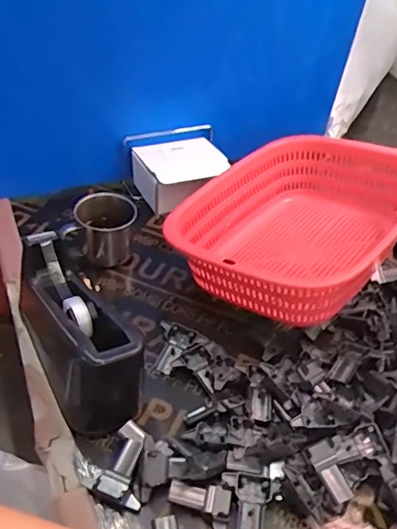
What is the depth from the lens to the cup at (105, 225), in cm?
68.4
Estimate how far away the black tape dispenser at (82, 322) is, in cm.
54.7
